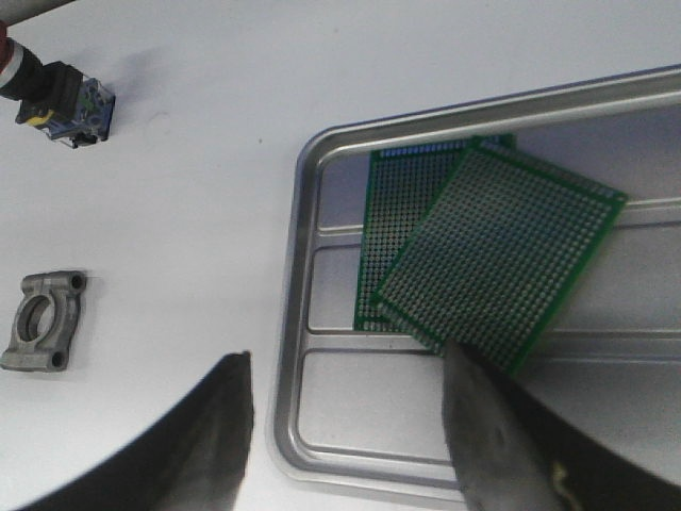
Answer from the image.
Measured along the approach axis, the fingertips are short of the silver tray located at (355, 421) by 0.066 meters.
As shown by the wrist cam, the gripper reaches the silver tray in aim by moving down.
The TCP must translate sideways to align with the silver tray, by 0.004 meters right.
